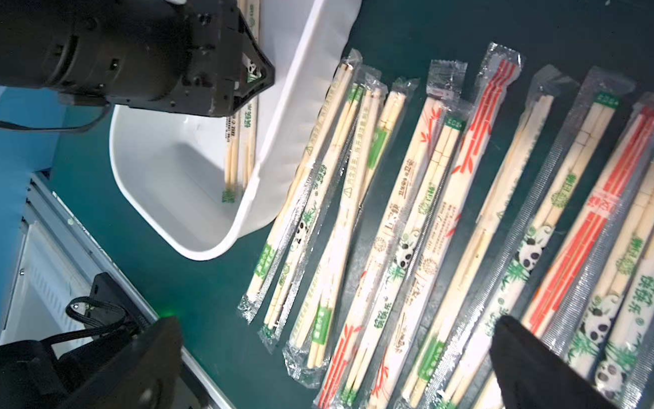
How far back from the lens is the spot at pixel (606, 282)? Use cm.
The depth is 18.2 centimeters.
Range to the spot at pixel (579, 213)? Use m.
0.185 meters.
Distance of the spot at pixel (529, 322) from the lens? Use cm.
20.1 centimeters or so.
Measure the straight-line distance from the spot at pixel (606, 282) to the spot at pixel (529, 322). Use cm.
Straight line: 4.3 centimeters.
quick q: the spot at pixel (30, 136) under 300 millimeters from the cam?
no
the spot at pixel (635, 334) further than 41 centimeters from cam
no
